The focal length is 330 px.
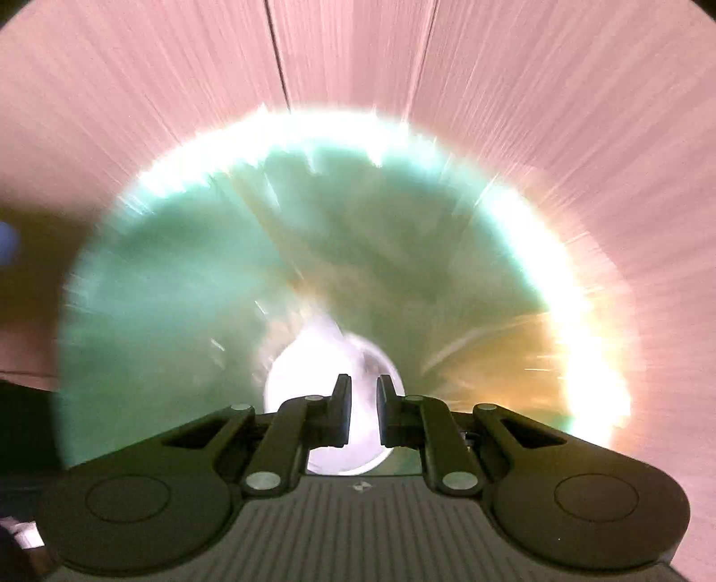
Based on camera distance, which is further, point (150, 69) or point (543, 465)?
point (150, 69)

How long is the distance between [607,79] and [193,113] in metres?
0.218

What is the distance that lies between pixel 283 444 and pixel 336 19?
0.670 ft

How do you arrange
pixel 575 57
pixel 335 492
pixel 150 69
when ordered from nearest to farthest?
pixel 335 492 → pixel 575 57 → pixel 150 69

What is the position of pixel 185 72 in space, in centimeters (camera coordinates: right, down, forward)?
(-9.7, -12.7, 13.1)

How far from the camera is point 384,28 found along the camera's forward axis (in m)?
0.135

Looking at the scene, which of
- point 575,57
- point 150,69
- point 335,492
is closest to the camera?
point 335,492

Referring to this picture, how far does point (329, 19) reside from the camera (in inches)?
5.36

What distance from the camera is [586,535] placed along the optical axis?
35 mm

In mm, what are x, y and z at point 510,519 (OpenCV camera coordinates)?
(24, 35, 43)

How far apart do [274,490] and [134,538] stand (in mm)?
28

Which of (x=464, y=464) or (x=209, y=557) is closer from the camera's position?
(x=209, y=557)

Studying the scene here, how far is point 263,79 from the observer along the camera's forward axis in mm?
161

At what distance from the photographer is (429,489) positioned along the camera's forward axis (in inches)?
2.17

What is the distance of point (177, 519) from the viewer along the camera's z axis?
0.134 feet

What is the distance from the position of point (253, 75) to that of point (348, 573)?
21.9 centimetres

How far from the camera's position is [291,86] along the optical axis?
0.171 m

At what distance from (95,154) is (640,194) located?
304 mm

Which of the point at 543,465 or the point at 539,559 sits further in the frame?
the point at 543,465

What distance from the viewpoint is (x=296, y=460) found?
6.4 cm

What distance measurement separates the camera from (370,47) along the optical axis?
0.492ft

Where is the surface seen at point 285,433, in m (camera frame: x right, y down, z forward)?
(-0.018, 0.030, 0.073)
